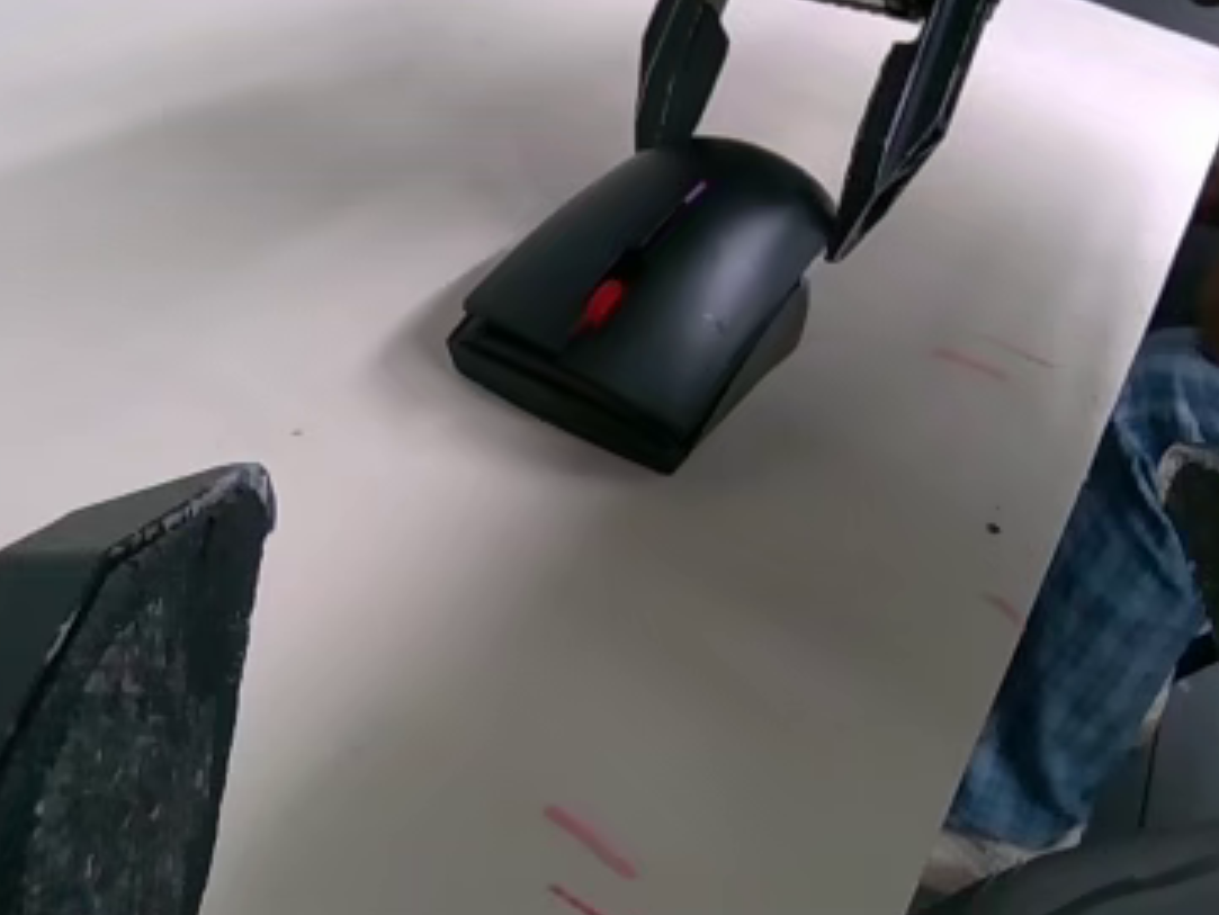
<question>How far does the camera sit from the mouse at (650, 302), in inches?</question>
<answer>10.8 inches.</answer>
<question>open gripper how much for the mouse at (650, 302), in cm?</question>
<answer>5.7 centimeters.</answer>
